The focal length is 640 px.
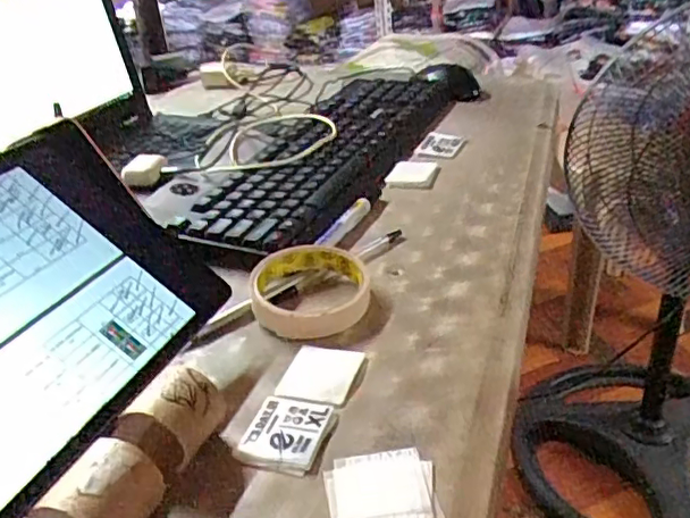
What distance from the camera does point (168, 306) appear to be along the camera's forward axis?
39.6 centimetres

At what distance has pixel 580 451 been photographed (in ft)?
4.262

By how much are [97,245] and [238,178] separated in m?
0.255

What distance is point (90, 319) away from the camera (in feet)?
1.162

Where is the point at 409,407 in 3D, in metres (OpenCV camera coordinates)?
(0.037, 0.086, 0.370)

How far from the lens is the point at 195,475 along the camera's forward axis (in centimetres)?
33.6

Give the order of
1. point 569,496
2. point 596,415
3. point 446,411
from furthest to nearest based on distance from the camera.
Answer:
point 596,415
point 569,496
point 446,411

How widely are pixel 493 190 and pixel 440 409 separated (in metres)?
0.314

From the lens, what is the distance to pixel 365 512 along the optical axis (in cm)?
30.5

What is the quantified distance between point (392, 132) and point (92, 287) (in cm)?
44.9

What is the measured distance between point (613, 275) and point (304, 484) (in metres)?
1.609

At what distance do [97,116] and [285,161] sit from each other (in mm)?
266

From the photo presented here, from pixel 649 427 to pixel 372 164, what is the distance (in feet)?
3.102

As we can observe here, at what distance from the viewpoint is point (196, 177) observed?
2.242ft

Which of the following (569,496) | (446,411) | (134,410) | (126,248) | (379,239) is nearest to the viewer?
(134,410)

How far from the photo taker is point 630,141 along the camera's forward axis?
938 millimetres

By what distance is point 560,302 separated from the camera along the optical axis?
63.28 inches

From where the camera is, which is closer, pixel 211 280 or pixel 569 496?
pixel 211 280

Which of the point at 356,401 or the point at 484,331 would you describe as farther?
the point at 484,331

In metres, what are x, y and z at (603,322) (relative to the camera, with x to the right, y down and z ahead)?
(0.675, 0.165, 1.669)

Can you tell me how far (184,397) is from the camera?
0.336 meters

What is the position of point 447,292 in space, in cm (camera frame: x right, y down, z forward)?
(7.6, 2.5, 47.5)
